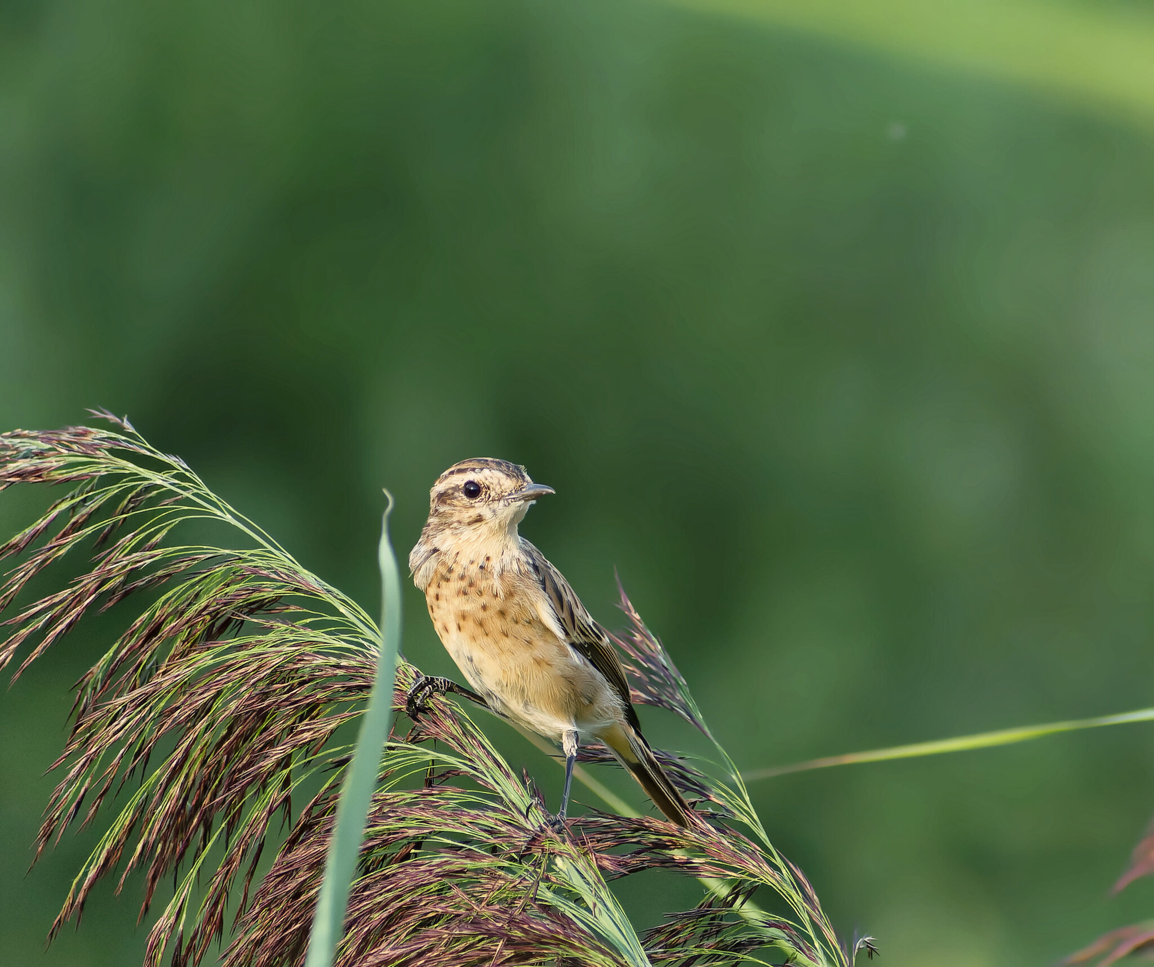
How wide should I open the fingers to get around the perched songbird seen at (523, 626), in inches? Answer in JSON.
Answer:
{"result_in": 2.1}
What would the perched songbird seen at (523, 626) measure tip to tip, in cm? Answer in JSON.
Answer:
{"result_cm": 11.4}
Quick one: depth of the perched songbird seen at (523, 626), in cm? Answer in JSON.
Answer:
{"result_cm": 41.5}
